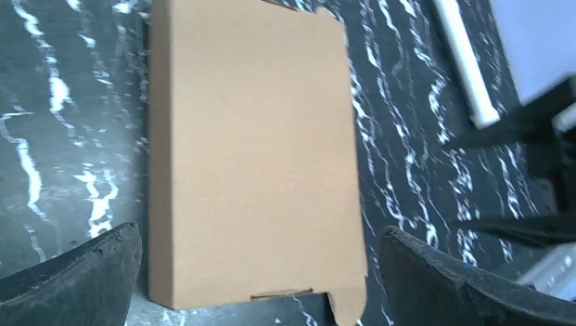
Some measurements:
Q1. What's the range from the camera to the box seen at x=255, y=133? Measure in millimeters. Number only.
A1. 331

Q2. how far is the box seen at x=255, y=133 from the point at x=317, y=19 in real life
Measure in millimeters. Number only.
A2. 143

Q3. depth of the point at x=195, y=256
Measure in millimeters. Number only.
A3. 282

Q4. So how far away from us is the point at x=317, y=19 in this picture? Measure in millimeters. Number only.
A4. 396

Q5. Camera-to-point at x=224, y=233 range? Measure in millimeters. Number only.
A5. 298

